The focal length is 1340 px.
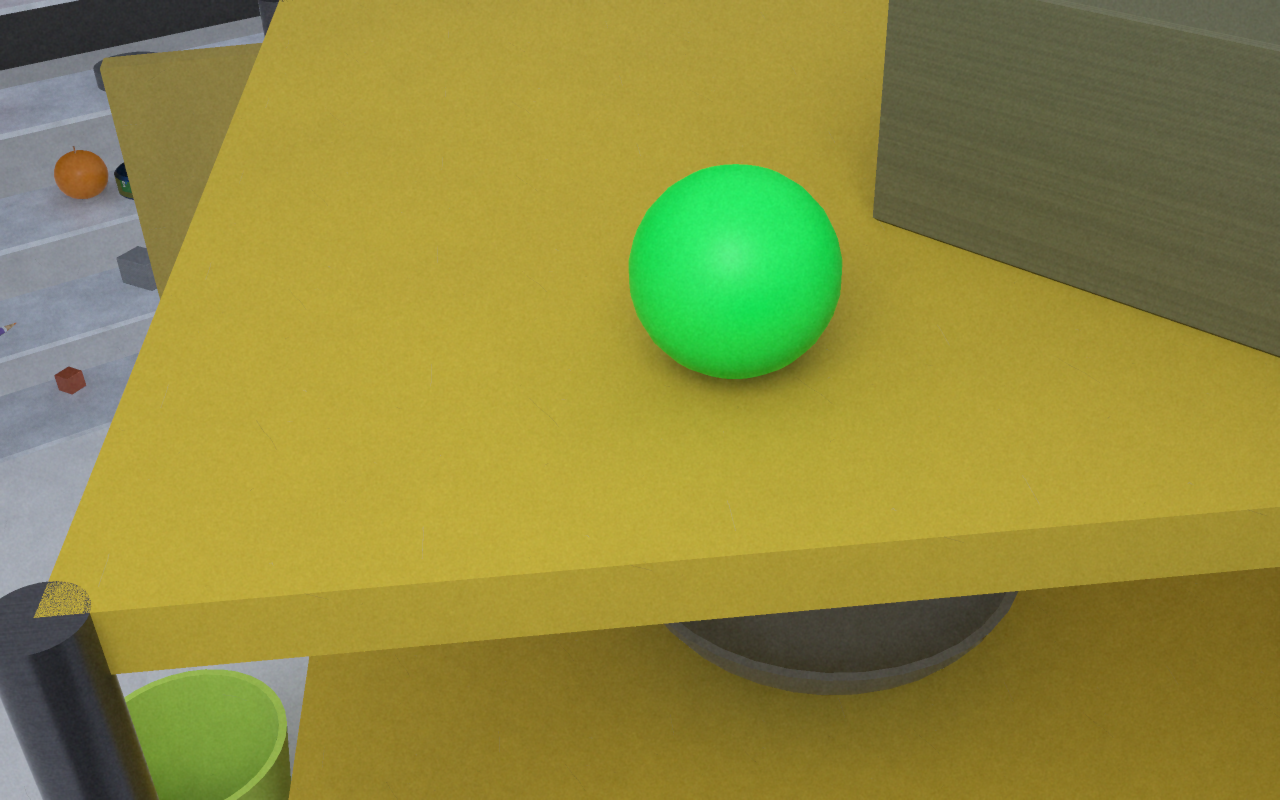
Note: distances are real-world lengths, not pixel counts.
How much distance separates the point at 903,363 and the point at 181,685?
1.231ft

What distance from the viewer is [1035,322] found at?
27.1 centimetres

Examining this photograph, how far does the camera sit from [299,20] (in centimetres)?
44.6

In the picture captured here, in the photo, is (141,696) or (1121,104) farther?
(141,696)

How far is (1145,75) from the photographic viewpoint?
0.823 feet

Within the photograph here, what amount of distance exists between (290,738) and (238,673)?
0.107 m

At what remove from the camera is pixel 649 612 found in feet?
0.718

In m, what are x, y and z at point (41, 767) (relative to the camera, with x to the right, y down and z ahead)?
(-0.095, 0.059, 0.214)

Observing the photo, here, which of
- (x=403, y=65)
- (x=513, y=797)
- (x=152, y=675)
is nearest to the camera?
(x=513, y=797)

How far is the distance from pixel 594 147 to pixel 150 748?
1.075ft

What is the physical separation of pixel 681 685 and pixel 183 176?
58.7 centimetres

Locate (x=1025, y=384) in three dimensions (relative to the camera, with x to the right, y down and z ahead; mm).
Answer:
(73, -3, 252)

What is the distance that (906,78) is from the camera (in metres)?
0.288

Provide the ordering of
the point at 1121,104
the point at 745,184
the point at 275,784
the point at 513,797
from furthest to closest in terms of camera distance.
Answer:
1. the point at 275,784
2. the point at 513,797
3. the point at 1121,104
4. the point at 745,184

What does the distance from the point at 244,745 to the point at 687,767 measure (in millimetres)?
240

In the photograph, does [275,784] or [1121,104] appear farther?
[275,784]

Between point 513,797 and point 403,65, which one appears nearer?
point 513,797

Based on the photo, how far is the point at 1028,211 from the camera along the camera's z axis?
11.06 inches

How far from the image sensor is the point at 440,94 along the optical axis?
1.266 feet

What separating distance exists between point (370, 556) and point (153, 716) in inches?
14.16

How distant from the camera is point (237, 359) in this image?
268 millimetres

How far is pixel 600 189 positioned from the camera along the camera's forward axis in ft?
1.081

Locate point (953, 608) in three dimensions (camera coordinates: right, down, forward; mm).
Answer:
(98, 65, 419)
